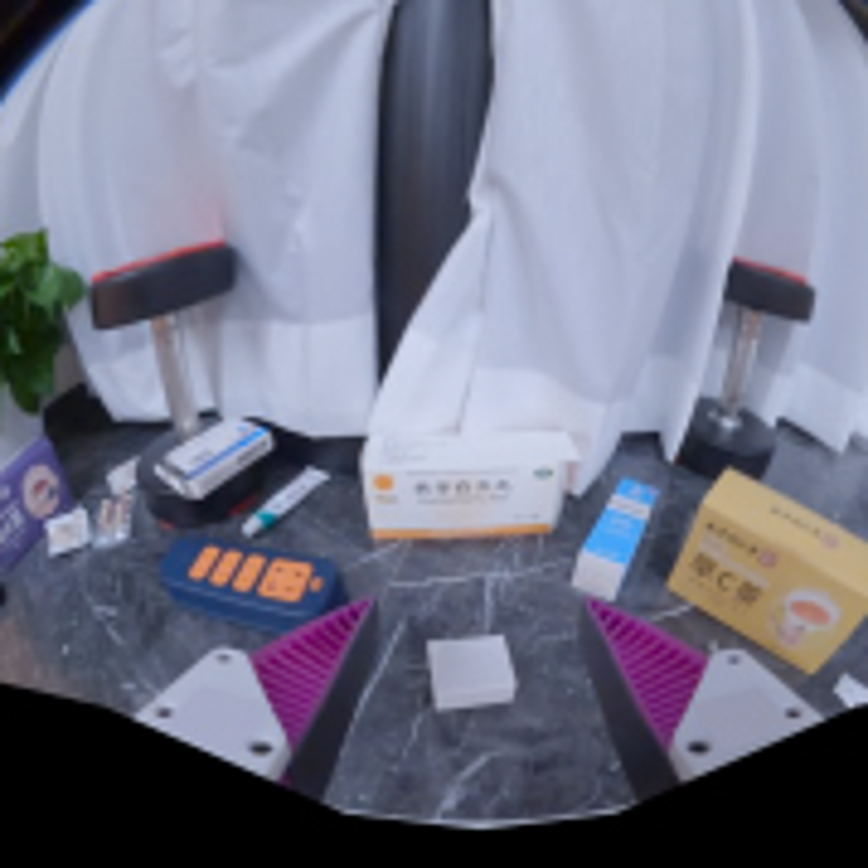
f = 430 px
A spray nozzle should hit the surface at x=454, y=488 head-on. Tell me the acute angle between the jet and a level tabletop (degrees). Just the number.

3

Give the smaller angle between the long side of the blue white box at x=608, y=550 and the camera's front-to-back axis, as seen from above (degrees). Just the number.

38

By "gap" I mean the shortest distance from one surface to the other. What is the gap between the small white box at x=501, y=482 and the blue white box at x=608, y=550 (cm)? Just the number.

4

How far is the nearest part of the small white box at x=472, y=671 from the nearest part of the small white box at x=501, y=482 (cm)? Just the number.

13

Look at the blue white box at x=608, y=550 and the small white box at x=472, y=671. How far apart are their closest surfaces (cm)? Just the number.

9

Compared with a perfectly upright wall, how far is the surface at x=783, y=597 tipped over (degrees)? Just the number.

0

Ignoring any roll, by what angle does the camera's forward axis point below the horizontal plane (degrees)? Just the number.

29

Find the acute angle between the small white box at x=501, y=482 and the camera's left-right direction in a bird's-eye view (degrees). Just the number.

2

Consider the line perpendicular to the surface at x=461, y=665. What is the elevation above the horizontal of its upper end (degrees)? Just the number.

89

